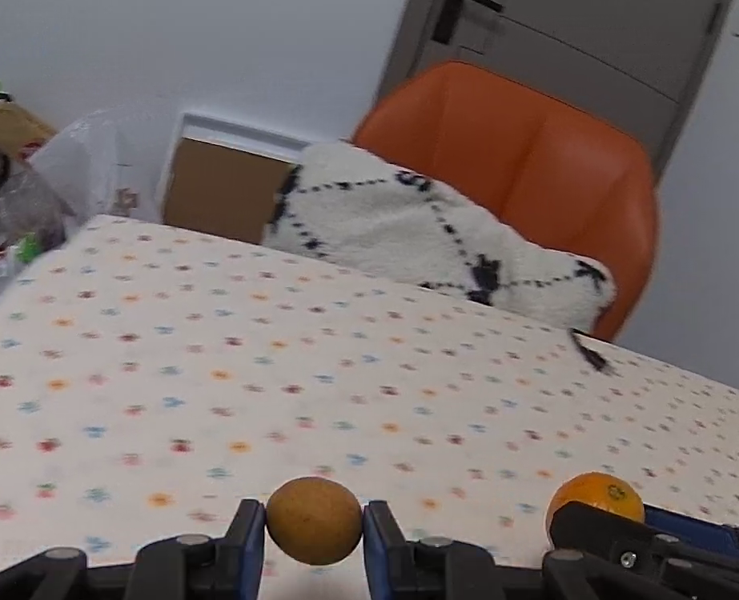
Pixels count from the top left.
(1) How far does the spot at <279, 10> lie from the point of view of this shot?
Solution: About 134.5cm.
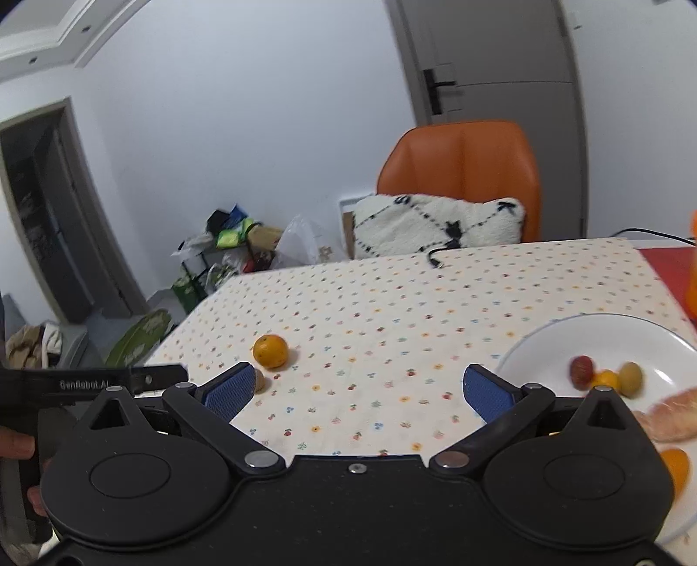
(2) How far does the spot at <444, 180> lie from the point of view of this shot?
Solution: About 82.1cm.
